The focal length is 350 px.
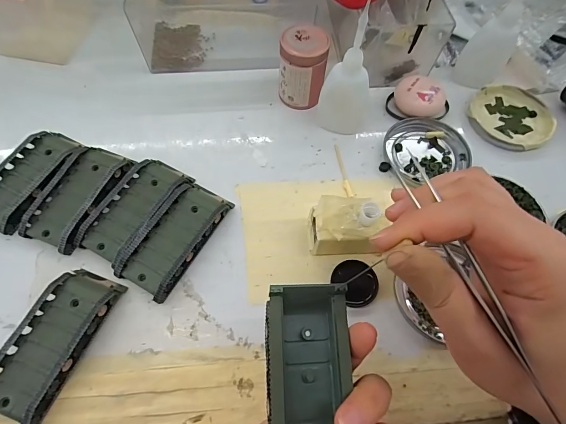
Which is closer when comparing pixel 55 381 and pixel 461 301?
pixel 461 301

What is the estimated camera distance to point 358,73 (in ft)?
0.96

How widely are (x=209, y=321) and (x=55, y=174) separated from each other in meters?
0.18

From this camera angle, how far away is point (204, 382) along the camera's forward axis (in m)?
0.24

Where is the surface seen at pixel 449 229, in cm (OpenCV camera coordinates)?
(6.8, 0.7, 14.2)

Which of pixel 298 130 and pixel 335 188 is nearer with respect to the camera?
pixel 335 188

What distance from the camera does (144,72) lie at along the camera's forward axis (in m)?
0.38

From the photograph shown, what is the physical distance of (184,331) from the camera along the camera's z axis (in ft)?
0.83

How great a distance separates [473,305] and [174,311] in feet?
0.66

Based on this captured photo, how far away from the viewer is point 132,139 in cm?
33.4

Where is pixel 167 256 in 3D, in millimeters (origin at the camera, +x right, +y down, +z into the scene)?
(-89, 35, 267)

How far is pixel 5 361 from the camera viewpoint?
0.23 m

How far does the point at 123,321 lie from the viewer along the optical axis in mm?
255

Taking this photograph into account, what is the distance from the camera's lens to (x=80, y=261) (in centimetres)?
27.8

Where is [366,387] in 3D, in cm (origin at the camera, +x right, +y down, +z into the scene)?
(4.2, 8.9, 17.5)

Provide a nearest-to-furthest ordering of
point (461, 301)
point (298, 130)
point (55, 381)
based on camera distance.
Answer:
1. point (461, 301)
2. point (55, 381)
3. point (298, 130)

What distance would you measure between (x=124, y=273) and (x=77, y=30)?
0.29m

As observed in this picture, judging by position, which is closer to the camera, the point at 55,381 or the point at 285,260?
the point at 55,381

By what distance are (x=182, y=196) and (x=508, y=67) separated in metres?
0.38

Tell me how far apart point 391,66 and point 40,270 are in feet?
1.22

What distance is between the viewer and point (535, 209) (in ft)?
0.97

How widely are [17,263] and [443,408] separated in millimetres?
334

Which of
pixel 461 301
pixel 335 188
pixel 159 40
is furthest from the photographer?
pixel 159 40
